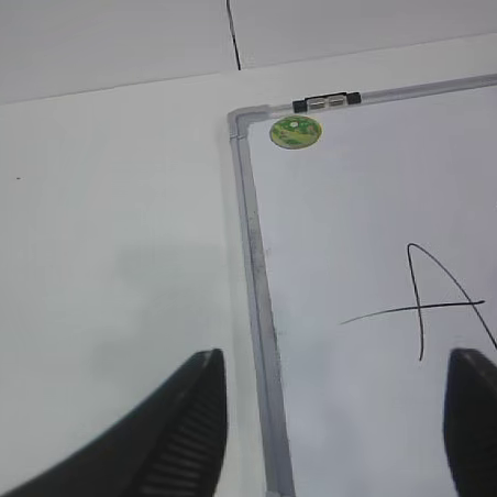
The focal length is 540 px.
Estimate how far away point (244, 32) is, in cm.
63.7
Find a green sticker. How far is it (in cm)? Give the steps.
Pixel: (293, 132)
Edges: (271, 132), (321, 132)
Size in the image = 321 - 271 = 50 px
Real size ≈ 5.3 cm
Distance from the camera = focal length * real size / size in the image = 540 * 5.3 / 50 = 57.2 cm
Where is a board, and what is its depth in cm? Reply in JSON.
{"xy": [493, 214], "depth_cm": 48.3}
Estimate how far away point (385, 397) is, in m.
0.38
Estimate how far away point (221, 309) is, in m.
0.44
